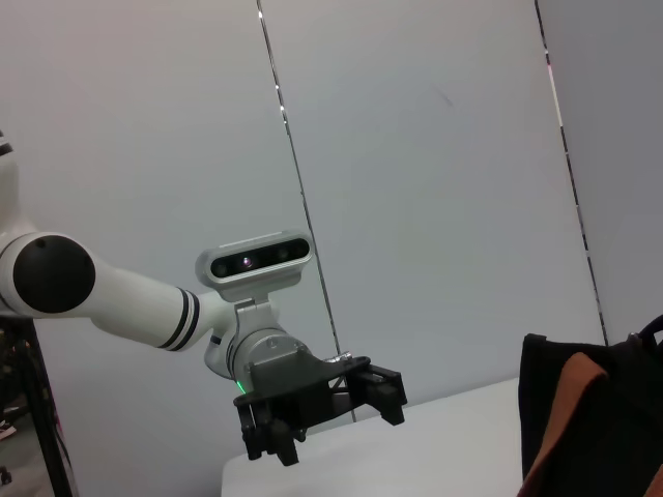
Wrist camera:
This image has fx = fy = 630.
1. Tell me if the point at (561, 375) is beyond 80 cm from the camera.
No.
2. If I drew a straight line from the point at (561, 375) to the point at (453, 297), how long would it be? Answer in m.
0.523 m.
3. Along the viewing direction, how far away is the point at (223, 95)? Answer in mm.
837 mm.
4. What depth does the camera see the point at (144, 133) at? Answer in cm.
82.3 cm.
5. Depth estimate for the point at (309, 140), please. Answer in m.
0.859 m.
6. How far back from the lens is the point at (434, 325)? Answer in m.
0.898 m.
